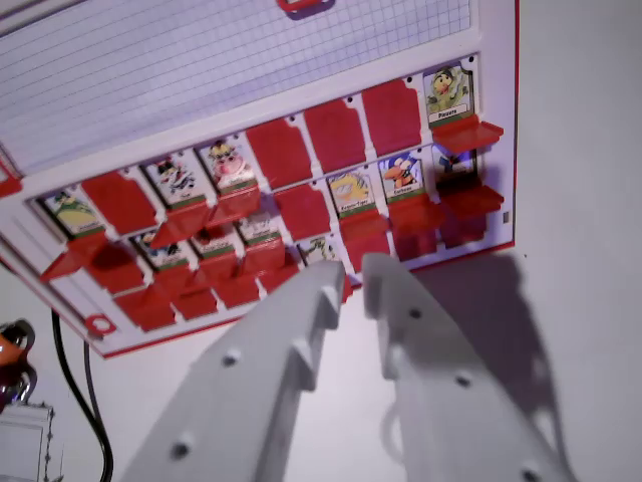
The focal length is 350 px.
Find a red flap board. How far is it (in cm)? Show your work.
Position in the image: (333, 123)
Edge pixels: (327, 103), (347, 165)
Size in the image = √((347 - 327)² + (165 - 103)²) = 65 px
True size ≈ 3.4 cm
Depth = focal length × true size / size in the image = 350 × 3.4 / 65 = 18.3 cm
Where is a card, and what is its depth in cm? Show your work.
Position in the image: (448, 85)
Edge pixels: (426, 98), (472, 93)
Size in the image = √((472 - 426)² + (98 - 93)²) = 46 px
True size ≈ 2.4 cm
Depth = focal length × true size / size in the image = 350 × 2.4 / 46 = 18.3 cm
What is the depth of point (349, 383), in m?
0.24
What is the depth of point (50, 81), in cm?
15.9
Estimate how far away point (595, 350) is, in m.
0.23
